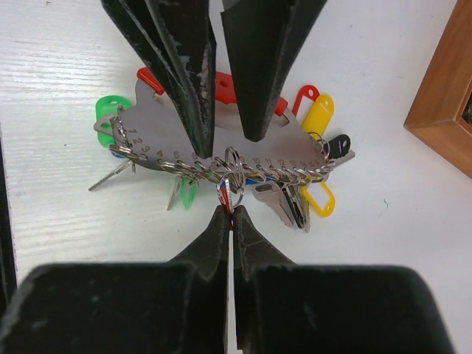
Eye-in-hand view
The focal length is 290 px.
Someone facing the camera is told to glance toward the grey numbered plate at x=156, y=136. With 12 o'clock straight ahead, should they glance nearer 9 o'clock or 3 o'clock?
3 o'clock.
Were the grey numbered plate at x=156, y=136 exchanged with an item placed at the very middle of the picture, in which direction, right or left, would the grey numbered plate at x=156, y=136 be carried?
Right.
